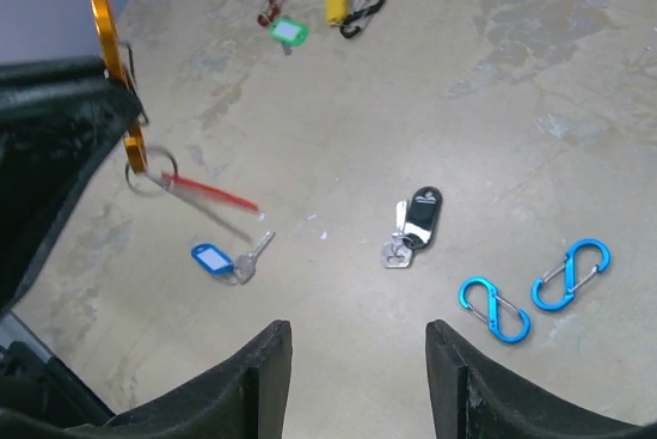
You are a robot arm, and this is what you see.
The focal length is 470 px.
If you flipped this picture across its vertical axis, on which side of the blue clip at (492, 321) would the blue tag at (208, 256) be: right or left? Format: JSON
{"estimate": "right"}

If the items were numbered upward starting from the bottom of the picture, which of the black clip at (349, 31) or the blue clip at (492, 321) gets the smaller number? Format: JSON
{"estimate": "the blue clip"}

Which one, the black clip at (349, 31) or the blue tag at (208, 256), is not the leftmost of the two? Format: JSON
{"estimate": "the black clip"}

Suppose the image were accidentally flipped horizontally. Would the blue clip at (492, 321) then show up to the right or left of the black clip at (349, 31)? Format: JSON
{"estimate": "left"}

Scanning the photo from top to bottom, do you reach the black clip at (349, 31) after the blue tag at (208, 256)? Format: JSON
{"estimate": "no"}

